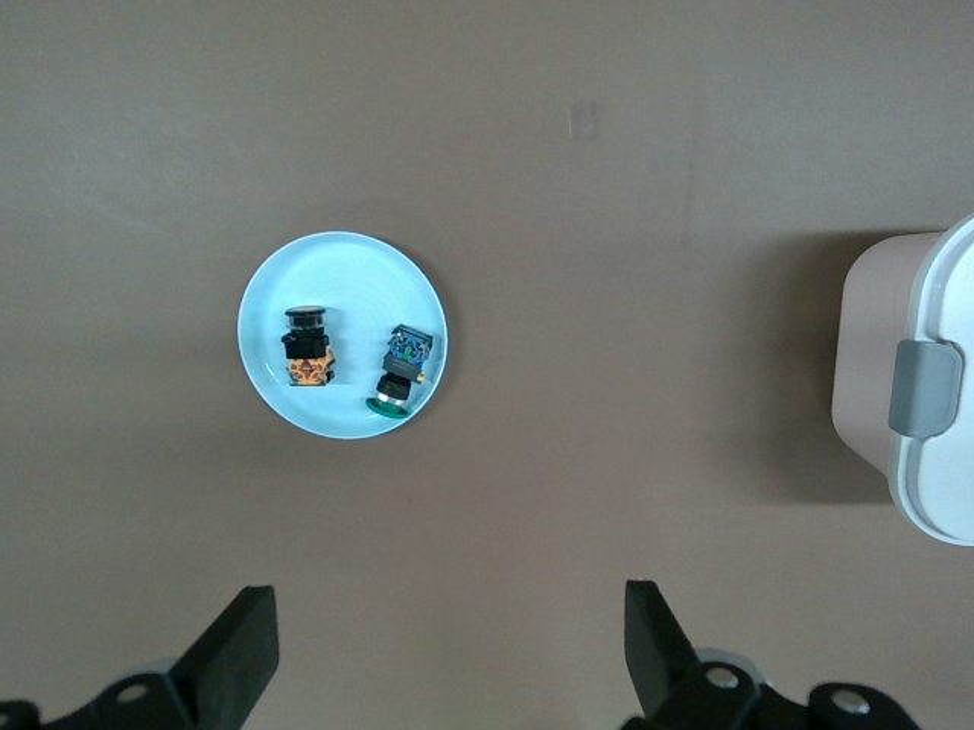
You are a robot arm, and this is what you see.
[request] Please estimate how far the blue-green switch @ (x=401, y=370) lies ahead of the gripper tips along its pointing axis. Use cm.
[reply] approximately 34.7 centimetres
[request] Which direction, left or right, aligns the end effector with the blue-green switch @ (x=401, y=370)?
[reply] left
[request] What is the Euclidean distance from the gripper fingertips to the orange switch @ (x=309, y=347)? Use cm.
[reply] approximately 38.0 centimetres
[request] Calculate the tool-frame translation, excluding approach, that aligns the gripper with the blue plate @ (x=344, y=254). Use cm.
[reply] left: 11.8 centimetres, up: 13.3 centimetres
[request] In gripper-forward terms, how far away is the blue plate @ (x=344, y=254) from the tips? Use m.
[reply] approximately 0.360 metres
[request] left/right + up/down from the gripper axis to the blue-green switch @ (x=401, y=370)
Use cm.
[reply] left: 6.8 centimetres, up: 3.3 centimetres
